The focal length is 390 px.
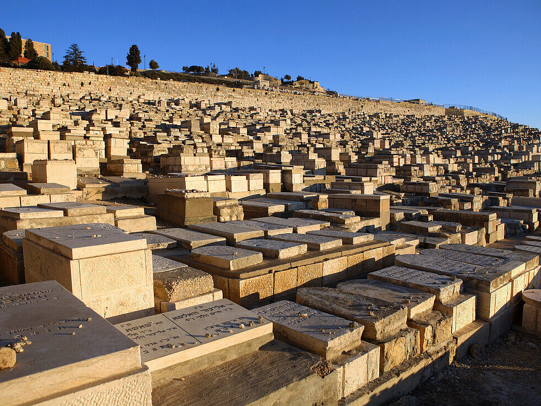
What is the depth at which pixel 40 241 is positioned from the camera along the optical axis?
3376 mm

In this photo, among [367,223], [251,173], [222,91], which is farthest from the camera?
[222,91]

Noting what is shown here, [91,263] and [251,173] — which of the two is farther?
[251,173]

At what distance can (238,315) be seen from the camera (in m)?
3.07

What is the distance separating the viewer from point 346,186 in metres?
10.3

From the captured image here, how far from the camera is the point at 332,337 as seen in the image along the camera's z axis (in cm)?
299

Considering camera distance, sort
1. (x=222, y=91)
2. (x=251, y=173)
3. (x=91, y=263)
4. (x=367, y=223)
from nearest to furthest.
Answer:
(x=91, y=263)
(x=367, y=223)
(x=251, y=173)
(x=222, y=91)

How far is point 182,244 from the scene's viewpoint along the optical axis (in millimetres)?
5106

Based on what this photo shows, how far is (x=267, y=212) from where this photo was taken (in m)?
7.46

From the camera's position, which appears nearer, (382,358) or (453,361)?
(382,358)

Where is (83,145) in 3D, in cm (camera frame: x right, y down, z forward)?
(-531, -164, 1115)

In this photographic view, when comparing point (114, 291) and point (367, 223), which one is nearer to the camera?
point (114, 291)

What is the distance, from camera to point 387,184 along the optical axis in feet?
39.2

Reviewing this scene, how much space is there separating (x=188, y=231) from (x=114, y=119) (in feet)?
52.6

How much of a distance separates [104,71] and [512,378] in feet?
150

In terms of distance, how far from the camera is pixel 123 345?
75.8 inches

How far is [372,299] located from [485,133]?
42708mm

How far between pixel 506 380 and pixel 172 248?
153 inches

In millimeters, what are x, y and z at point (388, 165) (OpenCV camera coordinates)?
(3917, -1233, 13103)

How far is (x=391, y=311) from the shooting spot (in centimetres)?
354

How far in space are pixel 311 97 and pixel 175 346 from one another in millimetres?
47155

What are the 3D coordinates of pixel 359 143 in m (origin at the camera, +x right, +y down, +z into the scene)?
(5.22, -3.49, 23.22)

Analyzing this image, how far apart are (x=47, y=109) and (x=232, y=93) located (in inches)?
935
